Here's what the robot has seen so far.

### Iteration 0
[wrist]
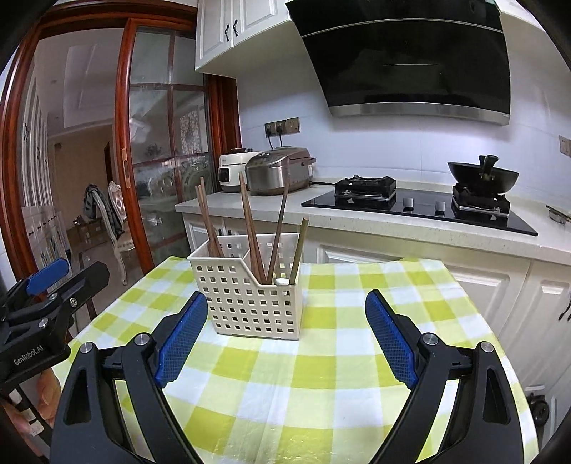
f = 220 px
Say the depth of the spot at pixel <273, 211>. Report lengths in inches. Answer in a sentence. The camera is separated from the spot at pixel <273, 211> by 28.3 inches.
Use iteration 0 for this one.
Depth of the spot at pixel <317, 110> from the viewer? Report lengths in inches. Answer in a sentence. The camera is separated from the spot at pixel <317, 110> by 42.6 inches.

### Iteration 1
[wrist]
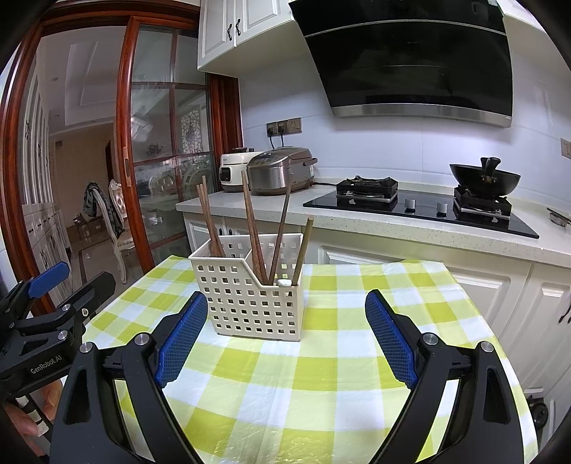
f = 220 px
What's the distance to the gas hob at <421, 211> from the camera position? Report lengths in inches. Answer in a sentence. In this image, the depth of the gas hob at <421, 211> is roughly 22.3 inches.
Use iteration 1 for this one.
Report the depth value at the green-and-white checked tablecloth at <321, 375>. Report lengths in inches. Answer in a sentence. The distance between the camera and the green-and-white checked tablecloth at <321, 375> comes out to 9.7 inches.
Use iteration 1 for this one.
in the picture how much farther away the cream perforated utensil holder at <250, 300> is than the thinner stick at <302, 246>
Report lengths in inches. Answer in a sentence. The additional distance from the camera to the cream perforated utensil holder at <250, 300>, beyond the thinner stick at <302, 246>, is 3.3 inches.
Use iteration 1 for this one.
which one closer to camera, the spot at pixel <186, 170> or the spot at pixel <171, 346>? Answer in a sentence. Of the two, the spot at pixel <186, 170> and the spot at pixel <171, 346>, the one nearest the camera is the spot at pixel <171, 346>.
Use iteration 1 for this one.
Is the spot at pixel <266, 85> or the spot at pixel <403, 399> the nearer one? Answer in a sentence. Comparing how far the spot at pixel <266, 85> and the spot at pixel <403, 399> are from the camera, the nearer is the spot at pixel <403, 399>.
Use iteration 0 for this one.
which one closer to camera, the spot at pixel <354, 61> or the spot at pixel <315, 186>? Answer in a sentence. Looking at the spot at pixel <354, 61> and the spot at pixel <315, 186>, what sits nearer the lens is the spot at pixel <354, 61>.
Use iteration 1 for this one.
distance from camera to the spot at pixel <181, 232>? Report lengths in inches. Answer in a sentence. The spot at pixel <181, 232> has a depth from the camera of 52.9 inches.
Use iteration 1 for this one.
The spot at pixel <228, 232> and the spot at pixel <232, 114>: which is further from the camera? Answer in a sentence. Between the spot at pixel <228, 232> and the spot at pixel <232, 114>, the greater distance from the camera belongs to the spot at pixel <232, 114>.
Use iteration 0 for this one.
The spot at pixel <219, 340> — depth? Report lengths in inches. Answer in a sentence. The camera depth at the spot at pixel <219, 340> is 12.7 inches.
